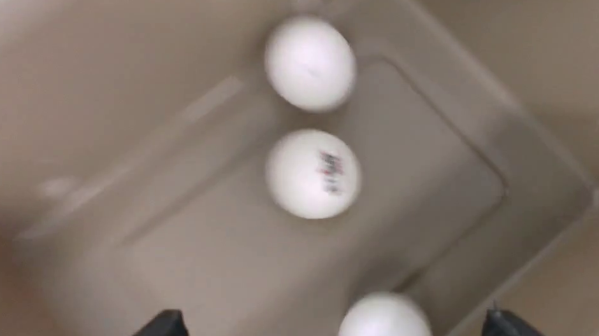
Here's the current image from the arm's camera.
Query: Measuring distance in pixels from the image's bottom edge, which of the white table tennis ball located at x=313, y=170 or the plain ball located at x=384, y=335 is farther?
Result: The white table tennis ball.
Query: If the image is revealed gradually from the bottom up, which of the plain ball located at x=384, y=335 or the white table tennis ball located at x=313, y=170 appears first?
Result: The plain ball.
